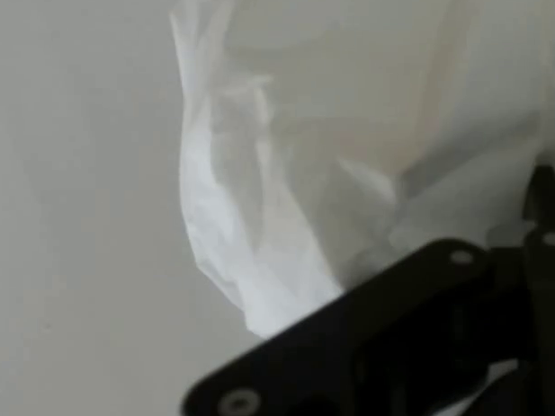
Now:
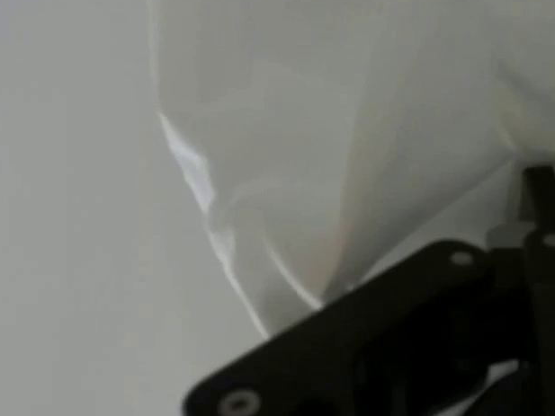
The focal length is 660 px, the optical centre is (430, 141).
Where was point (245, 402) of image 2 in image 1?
on the gripper
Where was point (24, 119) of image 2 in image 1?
out of view
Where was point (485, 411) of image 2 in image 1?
on the gripper
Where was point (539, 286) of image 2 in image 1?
on the gripper
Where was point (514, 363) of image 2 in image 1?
on the gripper
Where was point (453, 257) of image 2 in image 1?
on the gripper
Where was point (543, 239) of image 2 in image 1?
on the gripper
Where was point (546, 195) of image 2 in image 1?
on the gripper
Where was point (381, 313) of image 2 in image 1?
on the gripper
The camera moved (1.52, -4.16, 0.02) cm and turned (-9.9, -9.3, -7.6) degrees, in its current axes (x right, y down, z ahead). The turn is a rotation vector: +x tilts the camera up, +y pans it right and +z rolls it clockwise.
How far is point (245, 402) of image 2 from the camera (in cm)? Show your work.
In image 1: it moves with the camera, so can't triangulate
Depth by eye: about 8.5 cm
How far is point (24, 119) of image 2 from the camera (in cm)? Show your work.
In image 1: out of view, so can't triangulate
Depth by eye: about 27.7 cm
